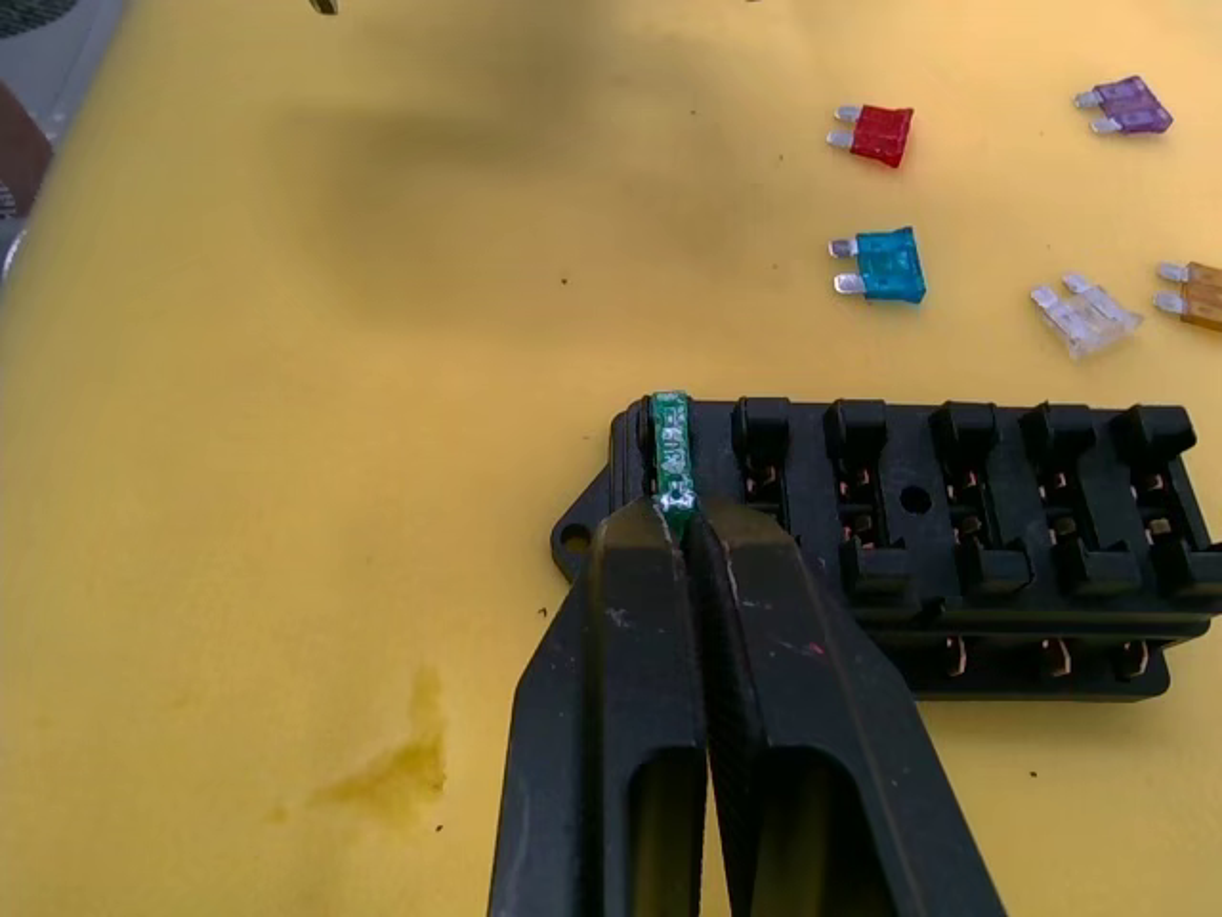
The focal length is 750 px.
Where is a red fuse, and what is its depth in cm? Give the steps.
Position in the image: (881, 128)
Edges: (837, 115), (905, 139)
Apparent size = √((905 - 837)² + (139 - 115)²) = 72 px
Real size ≈ 1.9 cm
Distance = focal length · real size / apparent size = 750 · 1.9 / 72 = 19.8 cm
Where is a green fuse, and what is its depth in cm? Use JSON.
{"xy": [669, 405], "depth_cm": 11.5}
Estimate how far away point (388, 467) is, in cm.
14.3
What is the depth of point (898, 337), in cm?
17.0
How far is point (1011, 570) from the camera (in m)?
0.119
